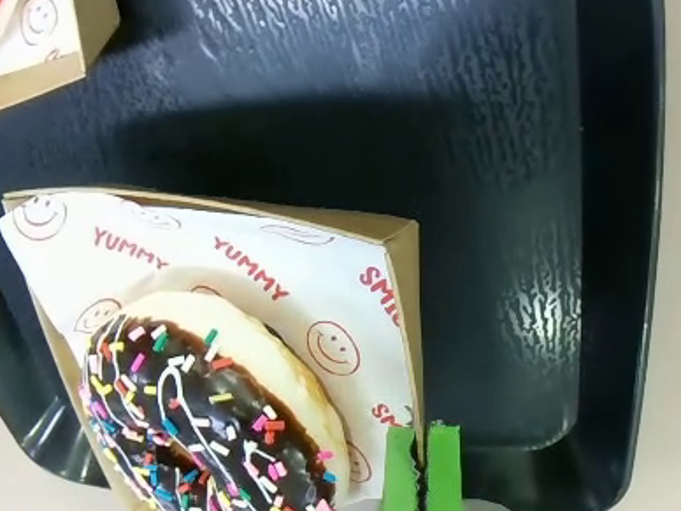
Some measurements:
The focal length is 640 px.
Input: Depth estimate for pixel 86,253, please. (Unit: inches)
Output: 6.6 inches
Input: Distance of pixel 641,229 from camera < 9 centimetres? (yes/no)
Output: no
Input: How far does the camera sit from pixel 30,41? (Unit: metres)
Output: 0.182 metres
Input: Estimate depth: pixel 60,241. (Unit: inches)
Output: 6.7 inches
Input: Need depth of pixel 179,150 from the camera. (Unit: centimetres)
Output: 21.0 centimetres
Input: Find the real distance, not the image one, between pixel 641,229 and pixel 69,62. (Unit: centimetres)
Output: 17.3 centimetres
